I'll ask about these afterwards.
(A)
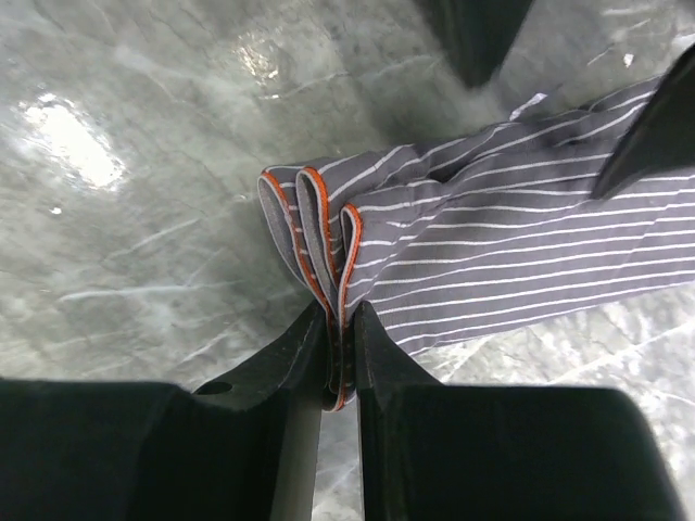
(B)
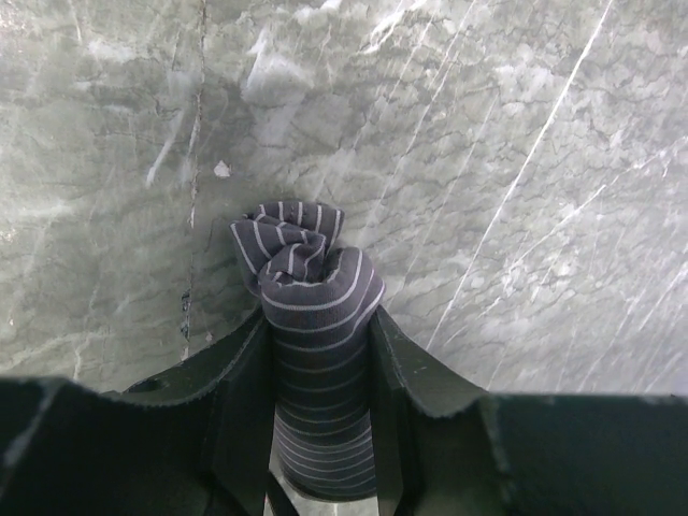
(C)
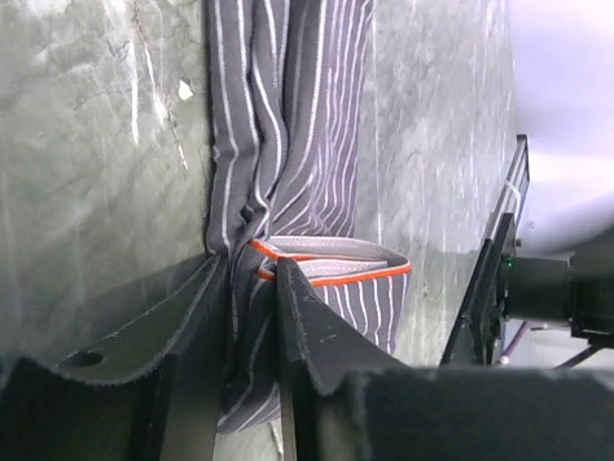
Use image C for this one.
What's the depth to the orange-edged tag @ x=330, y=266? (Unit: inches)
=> 6.6 inches
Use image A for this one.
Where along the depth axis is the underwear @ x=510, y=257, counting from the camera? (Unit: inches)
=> 6.4 inches
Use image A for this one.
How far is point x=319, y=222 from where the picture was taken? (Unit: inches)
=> 4.7 inches
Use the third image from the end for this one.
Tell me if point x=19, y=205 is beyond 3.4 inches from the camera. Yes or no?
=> Yes
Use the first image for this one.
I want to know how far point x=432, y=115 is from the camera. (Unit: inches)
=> 6.1 inches
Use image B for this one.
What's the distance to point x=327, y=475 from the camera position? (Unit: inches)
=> 5.6 inches
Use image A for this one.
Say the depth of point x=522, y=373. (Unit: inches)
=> 7.8 inches
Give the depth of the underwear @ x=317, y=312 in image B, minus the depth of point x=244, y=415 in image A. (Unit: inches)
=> 2.7 inches
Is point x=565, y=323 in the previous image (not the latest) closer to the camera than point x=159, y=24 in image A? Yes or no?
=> No
